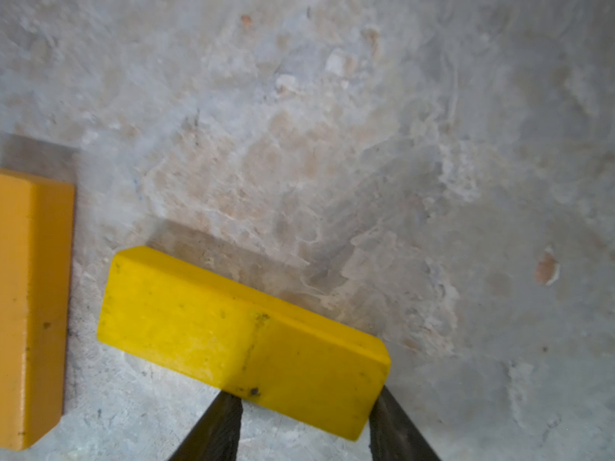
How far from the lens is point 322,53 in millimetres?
86

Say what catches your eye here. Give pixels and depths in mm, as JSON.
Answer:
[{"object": "yellow block", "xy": [237, 331], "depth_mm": 77}, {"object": "orange block", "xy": [5, 304], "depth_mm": 80}]

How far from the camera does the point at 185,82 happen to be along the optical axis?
0.09 metres

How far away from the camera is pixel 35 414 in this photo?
0.287ft

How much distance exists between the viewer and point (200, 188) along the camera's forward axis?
0.296ft

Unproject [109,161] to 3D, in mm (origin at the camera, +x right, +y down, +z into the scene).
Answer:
(-70, -23, 90)

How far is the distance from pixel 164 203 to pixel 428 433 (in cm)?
12.8

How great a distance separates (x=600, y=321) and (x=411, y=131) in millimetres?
90

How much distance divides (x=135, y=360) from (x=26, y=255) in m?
0.05

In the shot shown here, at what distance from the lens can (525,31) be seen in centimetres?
8.5

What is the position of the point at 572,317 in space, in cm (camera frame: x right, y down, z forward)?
(9.2, 2.8, 9.2)

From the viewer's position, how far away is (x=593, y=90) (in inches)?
3.37

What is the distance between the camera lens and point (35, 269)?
0.08 metres

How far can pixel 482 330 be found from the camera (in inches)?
3.66

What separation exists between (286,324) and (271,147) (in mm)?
54
